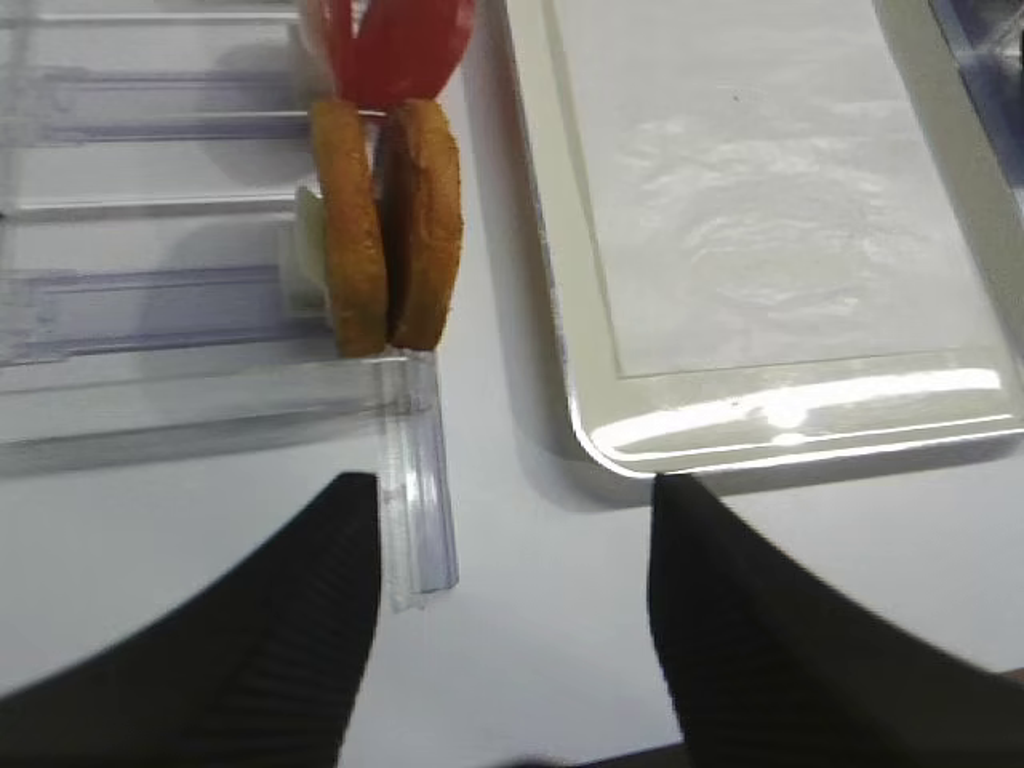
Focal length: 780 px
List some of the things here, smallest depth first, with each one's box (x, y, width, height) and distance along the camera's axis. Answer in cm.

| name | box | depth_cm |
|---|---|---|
| red plastic object | [323, 0, 152, 110] | 35.3 |
| beige plastic tray | [506, 0, 518, 475] | 35.9 |

